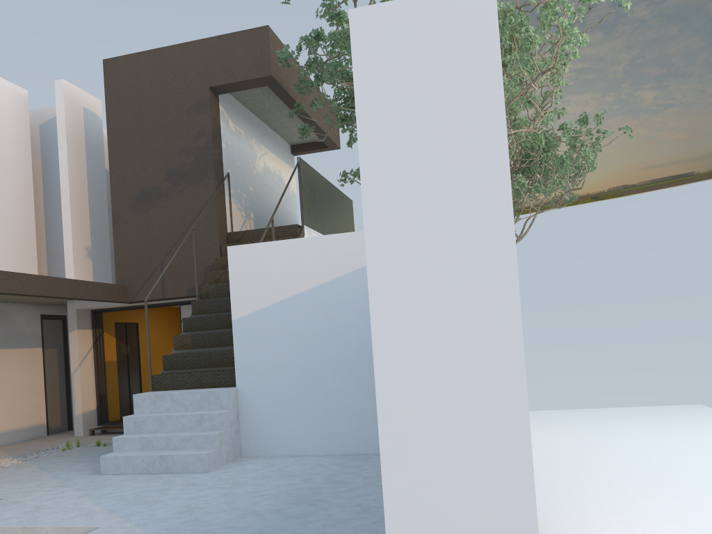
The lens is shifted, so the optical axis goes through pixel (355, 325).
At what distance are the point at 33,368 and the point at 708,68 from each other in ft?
57.0

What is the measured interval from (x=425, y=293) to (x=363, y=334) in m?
4.20

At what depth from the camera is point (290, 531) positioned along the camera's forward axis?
374cm

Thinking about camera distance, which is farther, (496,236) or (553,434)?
(553,434)

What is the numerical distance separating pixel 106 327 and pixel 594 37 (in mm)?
15867

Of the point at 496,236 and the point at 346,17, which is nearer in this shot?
the point at 496,236

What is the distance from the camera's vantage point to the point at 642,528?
5614 millimetres

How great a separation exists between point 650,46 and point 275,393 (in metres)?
16.3

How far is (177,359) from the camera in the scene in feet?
23.5

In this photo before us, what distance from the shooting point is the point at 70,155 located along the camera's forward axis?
10.0 metres

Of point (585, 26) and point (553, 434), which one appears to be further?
point (585, 26)

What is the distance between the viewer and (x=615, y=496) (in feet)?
22.0

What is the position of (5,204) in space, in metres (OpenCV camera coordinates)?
(-5.53, -1.90, 9.69)

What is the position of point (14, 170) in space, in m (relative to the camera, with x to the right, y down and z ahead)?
(-5.52, -2.49, 9.91)

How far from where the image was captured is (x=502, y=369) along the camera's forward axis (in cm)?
194

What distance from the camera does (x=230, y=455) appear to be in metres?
6.25

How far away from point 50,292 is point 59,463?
2215 mm

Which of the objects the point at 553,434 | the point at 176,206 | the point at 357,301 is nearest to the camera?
the point at 357,301

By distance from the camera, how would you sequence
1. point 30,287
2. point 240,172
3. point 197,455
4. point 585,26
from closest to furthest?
point 197,455 < point 30,287 < point 240,172 < point 585,26

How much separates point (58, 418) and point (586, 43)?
10063 millimetres

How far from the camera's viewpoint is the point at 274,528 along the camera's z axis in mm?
3822

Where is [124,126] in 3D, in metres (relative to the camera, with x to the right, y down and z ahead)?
(-3.52, -3.02, 9.33)

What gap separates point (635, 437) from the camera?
1007cm
